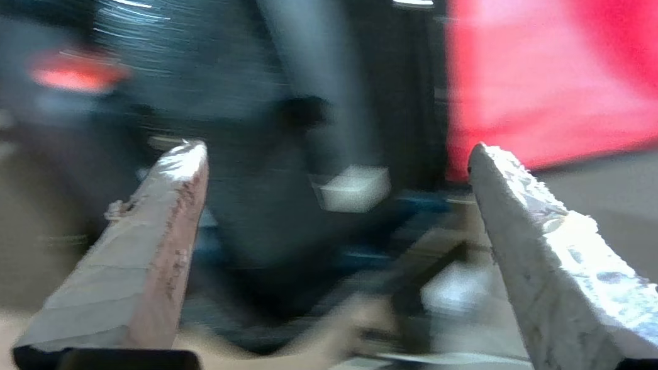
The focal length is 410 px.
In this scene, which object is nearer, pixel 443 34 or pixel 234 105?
pixel 234 105

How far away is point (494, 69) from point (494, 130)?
0.048m

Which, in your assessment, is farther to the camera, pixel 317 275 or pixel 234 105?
pixel 317 275

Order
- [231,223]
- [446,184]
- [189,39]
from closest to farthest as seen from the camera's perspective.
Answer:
[189,39], [231,223], [446,184]

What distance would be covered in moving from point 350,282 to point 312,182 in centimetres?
7.7

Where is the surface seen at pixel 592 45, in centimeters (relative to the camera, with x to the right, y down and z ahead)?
(17.7, -9.4, 28.1)

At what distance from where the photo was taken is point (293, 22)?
0.639 ft

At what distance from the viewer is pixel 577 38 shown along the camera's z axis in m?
0.278

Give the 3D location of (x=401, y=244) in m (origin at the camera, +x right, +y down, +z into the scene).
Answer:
(0.053, 0.044, 0.308)

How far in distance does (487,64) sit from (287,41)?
0.156 meters

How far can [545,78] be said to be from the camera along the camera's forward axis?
29.3cm

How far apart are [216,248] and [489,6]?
0.228 meters

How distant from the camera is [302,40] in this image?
20.2 centimetres

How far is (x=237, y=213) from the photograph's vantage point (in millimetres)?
231

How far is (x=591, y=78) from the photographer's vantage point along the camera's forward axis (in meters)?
0.294

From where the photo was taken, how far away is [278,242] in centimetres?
25.7

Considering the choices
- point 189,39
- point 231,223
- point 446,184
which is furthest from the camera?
point 446,184

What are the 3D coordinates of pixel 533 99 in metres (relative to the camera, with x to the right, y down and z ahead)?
(0.148, -0.062, 0.302)

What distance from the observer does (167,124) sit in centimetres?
18.8

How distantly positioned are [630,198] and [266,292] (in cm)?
34.9

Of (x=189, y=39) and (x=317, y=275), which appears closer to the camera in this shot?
(x=189, y=39)

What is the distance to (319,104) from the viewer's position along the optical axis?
225 millimetres

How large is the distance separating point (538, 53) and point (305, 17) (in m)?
0.177
